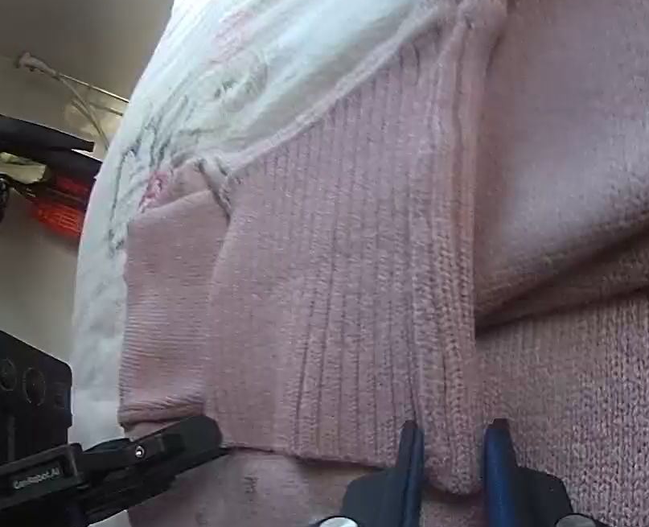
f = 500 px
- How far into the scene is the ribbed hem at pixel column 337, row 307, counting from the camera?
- Depth: 17.2 cm.
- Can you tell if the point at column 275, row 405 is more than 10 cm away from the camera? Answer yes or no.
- yes
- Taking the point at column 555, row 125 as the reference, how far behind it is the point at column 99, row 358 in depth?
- Just about 35.4 cm.
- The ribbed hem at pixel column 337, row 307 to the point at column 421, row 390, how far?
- That's roughly 5.3 cm.
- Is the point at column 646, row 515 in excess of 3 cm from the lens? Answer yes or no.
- yes
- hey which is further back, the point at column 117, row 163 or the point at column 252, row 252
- The point at column 117, row 163 is deeper.
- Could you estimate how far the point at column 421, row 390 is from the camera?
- Roughly 12.7 cm.
